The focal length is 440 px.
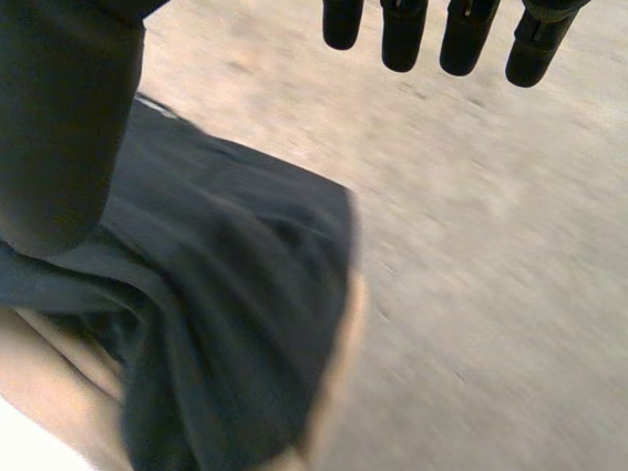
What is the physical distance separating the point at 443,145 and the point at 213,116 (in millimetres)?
326

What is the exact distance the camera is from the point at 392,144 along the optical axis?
59.8 cm

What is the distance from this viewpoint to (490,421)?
72.9 cm

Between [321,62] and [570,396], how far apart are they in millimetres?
642

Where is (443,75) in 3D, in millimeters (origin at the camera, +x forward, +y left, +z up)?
(560, -170, 209)

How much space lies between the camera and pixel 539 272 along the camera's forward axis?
2.068 ft

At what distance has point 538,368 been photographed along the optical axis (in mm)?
683

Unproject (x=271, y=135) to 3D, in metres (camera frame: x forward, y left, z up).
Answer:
(0.618, 0.060, 0.142)

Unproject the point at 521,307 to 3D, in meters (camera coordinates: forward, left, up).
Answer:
(0.652, -0.312, -0.108)

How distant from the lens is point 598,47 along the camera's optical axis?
522 millimetres

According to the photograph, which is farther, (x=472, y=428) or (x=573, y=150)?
(x=472, y=428)

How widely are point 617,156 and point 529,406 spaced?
413mm

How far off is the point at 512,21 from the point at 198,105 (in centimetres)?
42.9

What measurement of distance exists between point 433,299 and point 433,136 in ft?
0.810

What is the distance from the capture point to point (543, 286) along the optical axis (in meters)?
0.637

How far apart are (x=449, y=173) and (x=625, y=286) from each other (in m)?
0.308

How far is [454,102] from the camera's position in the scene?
1.864 ft

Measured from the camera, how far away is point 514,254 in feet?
2.055

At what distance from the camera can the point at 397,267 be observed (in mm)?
659
